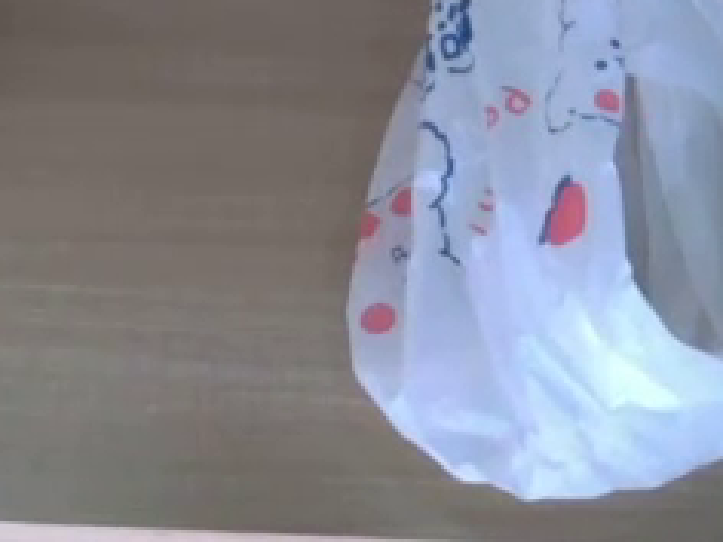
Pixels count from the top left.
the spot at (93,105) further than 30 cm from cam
yep

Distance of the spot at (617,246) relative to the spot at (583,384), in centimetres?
6.1

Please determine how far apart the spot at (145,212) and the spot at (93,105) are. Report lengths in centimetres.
9.0

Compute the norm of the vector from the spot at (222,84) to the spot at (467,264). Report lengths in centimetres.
23.2

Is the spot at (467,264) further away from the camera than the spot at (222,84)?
nope

